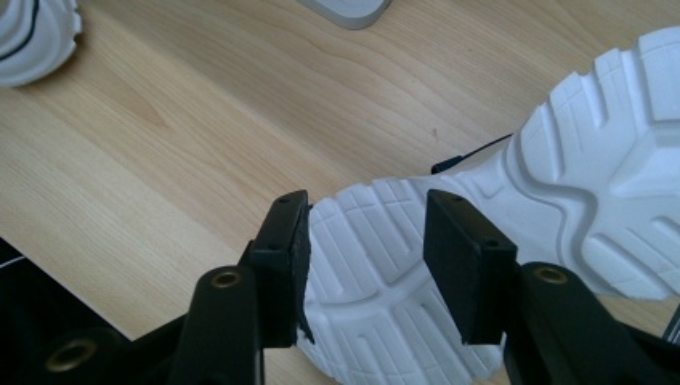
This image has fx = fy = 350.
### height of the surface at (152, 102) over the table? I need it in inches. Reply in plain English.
Its height is 0.0 inches.

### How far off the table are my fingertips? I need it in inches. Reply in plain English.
The drop is 4.4 inches.

